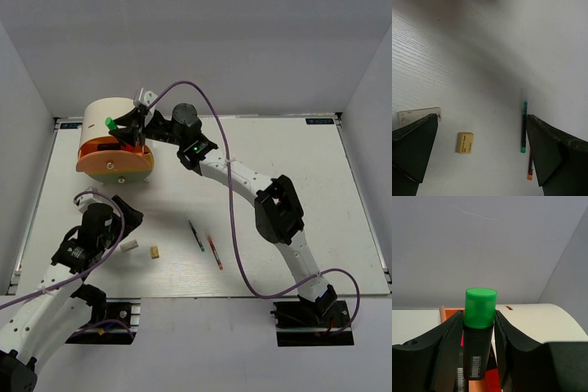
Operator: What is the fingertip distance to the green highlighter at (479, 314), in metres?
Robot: 0.020 metres.
